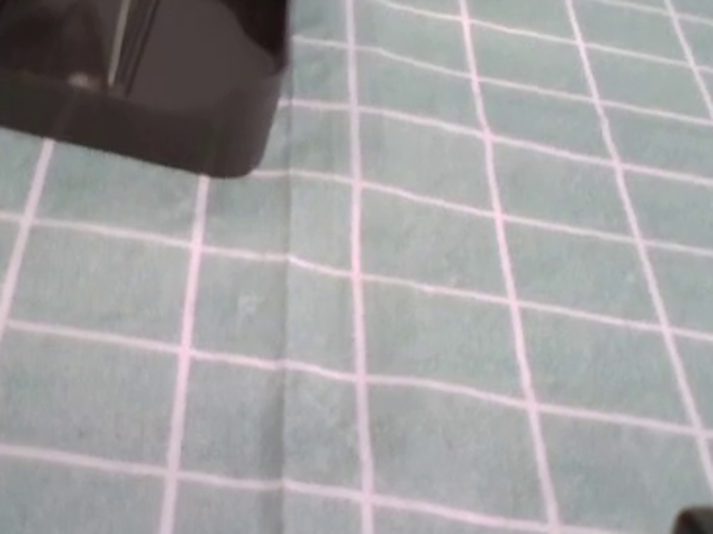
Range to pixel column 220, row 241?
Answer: I'd say 12.9 in.
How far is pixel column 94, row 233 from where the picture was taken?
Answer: Pixel column 94, row 233 sits about 12.5 in away.
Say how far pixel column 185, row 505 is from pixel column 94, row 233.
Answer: About 3.5 in apart.
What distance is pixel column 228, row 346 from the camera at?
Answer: About 11.8 in from the camera.
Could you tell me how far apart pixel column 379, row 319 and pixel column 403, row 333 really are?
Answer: 0.3 in
